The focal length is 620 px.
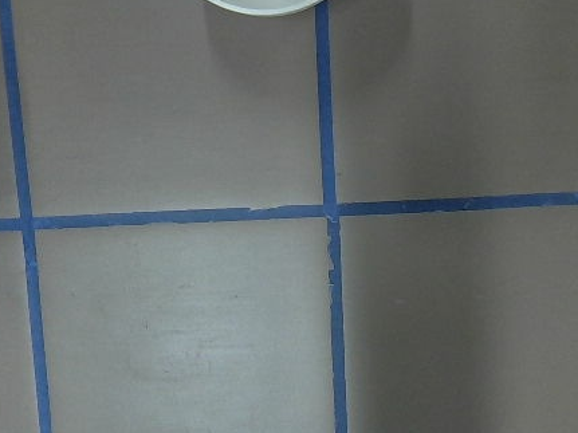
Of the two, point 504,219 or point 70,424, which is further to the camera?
point 70,424

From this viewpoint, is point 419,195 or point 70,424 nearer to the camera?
point 419,195

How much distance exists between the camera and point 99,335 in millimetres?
503

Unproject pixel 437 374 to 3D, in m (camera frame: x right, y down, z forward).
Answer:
(0.118, 0.126, 0.487)

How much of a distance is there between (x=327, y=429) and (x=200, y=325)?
133 mm

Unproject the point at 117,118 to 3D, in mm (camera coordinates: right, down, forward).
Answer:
(-133, -76, 491)

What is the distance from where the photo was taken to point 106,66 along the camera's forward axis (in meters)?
0.489

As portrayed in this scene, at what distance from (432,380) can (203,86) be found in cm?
29.2

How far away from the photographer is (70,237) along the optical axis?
499 millimetres

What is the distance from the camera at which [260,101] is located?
0.482m

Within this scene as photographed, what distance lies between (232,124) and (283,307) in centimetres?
14.9

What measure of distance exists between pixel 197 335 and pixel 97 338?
0.082 m

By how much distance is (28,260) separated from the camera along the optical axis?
503 millimetres

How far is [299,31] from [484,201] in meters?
0.191

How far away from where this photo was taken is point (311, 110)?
48.0 centimetres

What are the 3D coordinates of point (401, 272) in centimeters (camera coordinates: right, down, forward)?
(8.8, 4.4, 48.3)

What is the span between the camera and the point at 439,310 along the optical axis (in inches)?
19.02

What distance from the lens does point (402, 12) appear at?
471 millimetres

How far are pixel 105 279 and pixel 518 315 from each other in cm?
32.8

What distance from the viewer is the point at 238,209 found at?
48.9 centimetres
